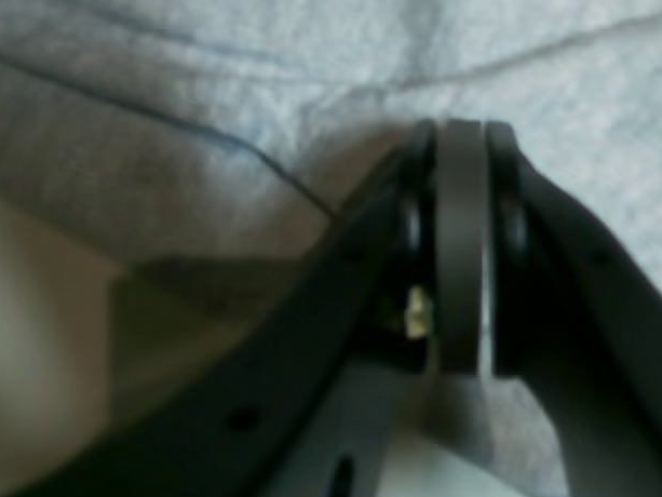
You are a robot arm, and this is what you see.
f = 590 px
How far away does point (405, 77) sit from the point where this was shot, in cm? Approximately 12.2 cm.
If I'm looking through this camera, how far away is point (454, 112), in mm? About 119 mm from the camera.
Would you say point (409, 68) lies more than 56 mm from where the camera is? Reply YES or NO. YES
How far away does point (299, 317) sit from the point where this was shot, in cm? Approximately 7.5 cm.
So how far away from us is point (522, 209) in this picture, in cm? It's about 8.7 cm away.
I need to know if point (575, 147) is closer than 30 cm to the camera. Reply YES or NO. YES
